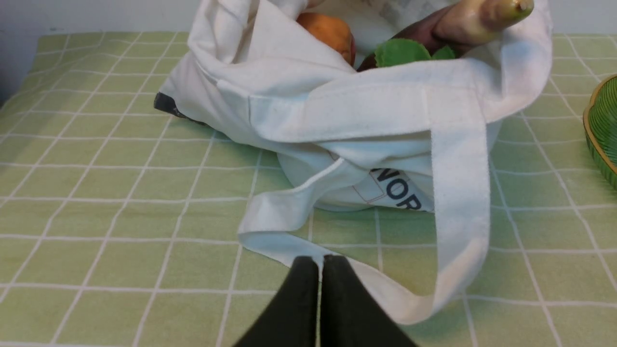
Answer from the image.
The estimated depth of pixel (116, 58) from the camera is 508 millimetres.
The depth of pixel (301, 285) is 96 millimetres.
A string stretched from pixel (260, 39) to pixel (245, 179) would measure 124 millimetres.
The range from the camera to pixel (4, 81) is 557 millimetres.
Going straight from pixel (116, 58) to pixel (301, 285) covers 496 millimetres.
